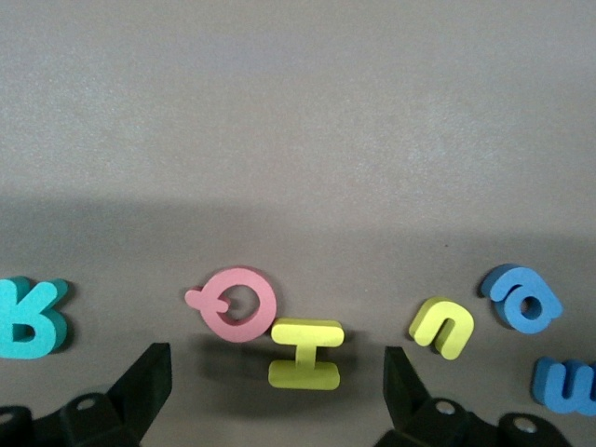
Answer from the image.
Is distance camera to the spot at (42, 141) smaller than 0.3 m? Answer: yes
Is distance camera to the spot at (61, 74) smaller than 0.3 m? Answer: yes
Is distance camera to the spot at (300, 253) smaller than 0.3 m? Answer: yes
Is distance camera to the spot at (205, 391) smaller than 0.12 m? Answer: no
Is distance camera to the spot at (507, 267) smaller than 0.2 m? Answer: yes
